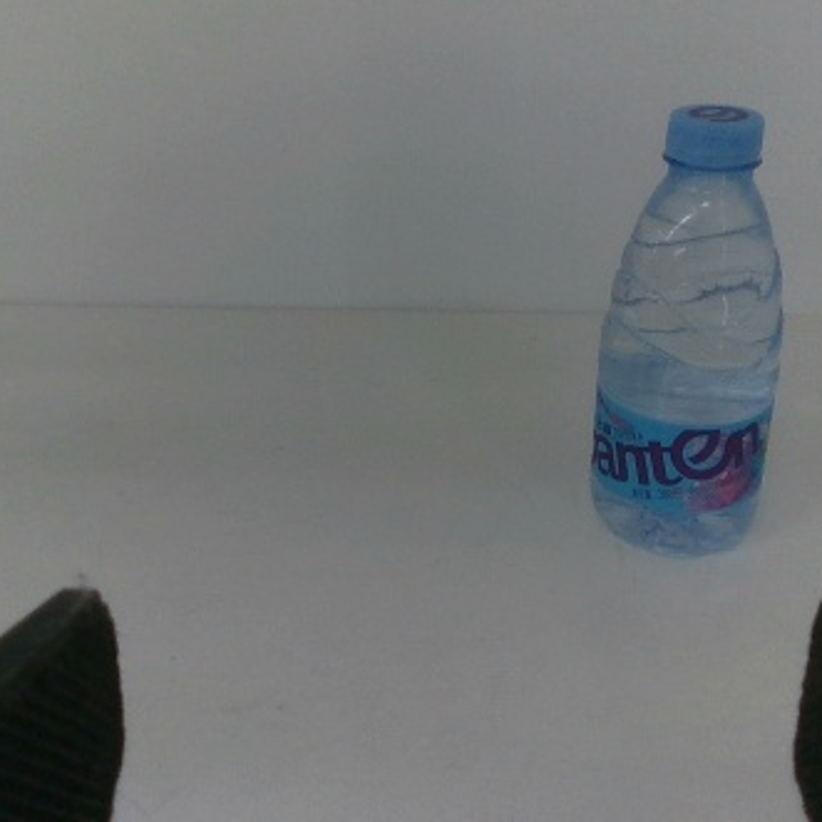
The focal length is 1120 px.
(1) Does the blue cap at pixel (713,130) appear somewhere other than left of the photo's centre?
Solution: yes
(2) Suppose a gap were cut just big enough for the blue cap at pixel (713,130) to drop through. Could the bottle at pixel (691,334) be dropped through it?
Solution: no
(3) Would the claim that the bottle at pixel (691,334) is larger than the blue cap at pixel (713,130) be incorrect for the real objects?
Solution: no
